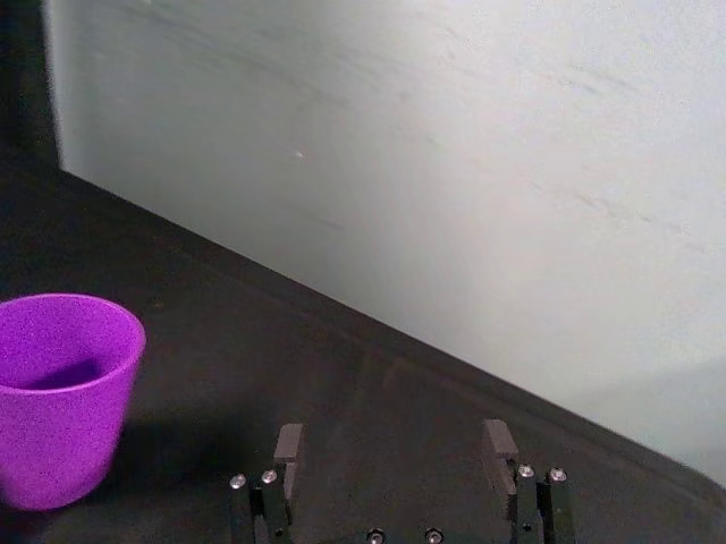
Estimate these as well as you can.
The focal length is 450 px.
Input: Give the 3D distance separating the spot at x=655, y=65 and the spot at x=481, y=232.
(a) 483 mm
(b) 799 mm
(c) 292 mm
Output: (c) 292 mm
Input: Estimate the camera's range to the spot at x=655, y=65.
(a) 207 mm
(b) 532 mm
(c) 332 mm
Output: (b) 532 mm
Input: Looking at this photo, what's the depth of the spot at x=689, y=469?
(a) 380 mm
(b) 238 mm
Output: (a) 380 mm
